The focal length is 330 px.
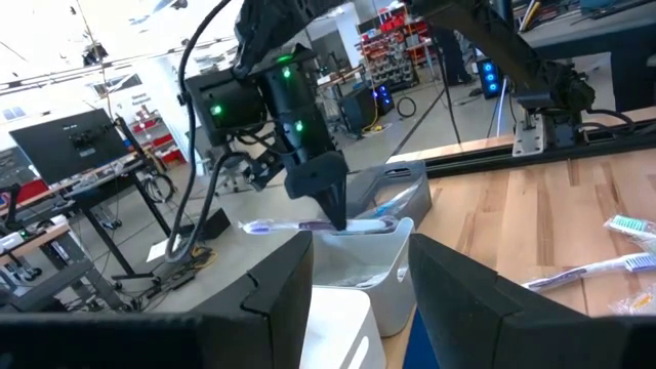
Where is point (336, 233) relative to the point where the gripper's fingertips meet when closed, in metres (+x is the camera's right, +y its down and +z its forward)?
(-0.001, 0.053, 0.421)

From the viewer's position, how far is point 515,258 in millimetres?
414

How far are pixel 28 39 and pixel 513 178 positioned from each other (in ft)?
16.935

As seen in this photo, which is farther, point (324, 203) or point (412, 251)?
point (324, 203)

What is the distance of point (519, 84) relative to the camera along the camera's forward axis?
539 mm

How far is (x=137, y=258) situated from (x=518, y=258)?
3611mm

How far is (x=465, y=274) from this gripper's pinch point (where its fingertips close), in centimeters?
4.0

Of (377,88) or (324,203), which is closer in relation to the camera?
(324,203)

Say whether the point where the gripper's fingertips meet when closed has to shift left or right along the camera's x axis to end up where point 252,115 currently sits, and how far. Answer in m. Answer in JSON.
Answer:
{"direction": "left", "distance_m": 0.094}

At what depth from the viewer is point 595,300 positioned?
1.059 ft

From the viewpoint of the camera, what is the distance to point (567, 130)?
569 mm

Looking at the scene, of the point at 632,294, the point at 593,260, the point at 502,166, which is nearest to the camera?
the point at 632,294

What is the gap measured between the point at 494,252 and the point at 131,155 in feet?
10.665

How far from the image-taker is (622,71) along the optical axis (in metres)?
0.727

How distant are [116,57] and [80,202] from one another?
260.9cm

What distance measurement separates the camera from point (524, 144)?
0.623 metres

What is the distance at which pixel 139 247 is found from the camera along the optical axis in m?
3.520

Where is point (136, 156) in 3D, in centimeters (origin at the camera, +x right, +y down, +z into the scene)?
(-176.1, -28.4, 299.1)

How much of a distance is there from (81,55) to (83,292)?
10.157 feet

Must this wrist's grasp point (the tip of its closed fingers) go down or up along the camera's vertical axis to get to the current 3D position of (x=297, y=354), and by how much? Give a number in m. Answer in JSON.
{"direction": "down", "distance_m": 0.024}

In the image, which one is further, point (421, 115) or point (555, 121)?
point (421, 115)

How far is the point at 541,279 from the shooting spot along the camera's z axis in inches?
14.21

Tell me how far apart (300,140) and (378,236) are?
195mm

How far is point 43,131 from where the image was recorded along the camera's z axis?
2394 mm

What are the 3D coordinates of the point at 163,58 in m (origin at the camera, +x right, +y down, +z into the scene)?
(-2.423, -1.863, 4.766)

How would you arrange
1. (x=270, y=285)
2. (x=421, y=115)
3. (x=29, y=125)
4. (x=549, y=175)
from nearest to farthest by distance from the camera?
(x=270, y=285), (x=549, y=175), (x=29, y=125), (x=421, y=115)

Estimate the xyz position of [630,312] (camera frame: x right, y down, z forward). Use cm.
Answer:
(27.4, 11.4, 30.0)
